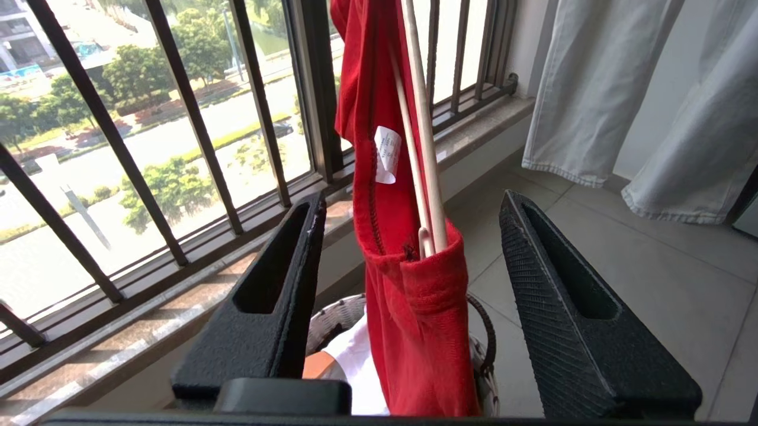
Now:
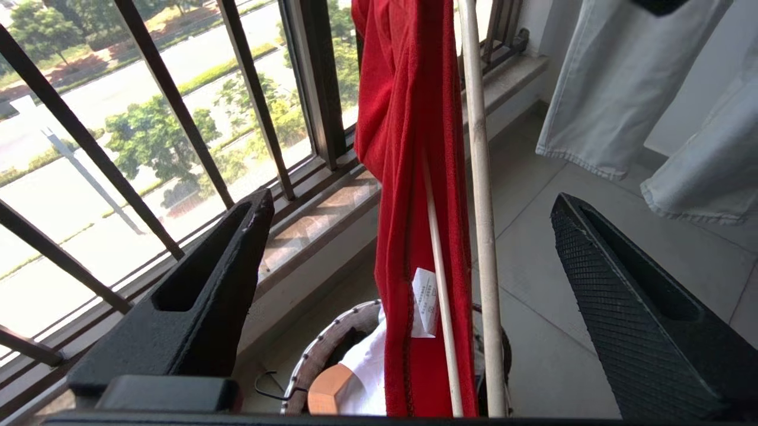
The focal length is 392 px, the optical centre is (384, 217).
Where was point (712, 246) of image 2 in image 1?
[712, 273]
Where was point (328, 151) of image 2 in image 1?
[326, 167]
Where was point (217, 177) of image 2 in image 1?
[218, 173]
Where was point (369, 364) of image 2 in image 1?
[351, 352]
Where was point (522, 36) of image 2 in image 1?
[511, 79]
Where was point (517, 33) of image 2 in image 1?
[507, 77]
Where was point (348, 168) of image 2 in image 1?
[343, 183]
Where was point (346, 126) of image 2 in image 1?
[344, 148]
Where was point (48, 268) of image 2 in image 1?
[49, 244]
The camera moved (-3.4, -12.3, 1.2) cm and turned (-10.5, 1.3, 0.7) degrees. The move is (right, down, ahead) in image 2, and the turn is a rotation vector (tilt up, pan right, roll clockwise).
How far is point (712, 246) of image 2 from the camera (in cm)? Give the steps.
Same point in image 1: (712, 273)
Lens distortion: small
Without the rotation = (712, 273) rotated by (10.5, -1.3, -0.7) degrees = (695, 197)
Shift in y = 197 - 246 = -49 px
Pixels from centre = 197 - 217 = -20 px
Depth = (focal length * move down - pixels from centre * move ahead) / shift = (392 * (-12.3) - (-20) * 1.2) / (-49) = (-4821.6 - (-24)) / (-49) = -4797.6 / (-49) = 97.9 cm
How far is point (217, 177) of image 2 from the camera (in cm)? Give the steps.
Same point in image 1: (218, 173)
Lens distortion: small
Without the rotation = (218, 173) rotated by (10.5, -1.3, -0.7) degrees = (200, 99)
Shift in y = 99 - 177 = -78 px
Pixels from centre = 99 - 217 = -118 px
Depth = (focal length * move down - pixels from centre * move ahead) / shift = (392 * (-12.3) - (-118) * 1.2) / (-78) = (-4821.6 - (-141.6)) / (-78) = -4680 / (-78) = 60.0 cm
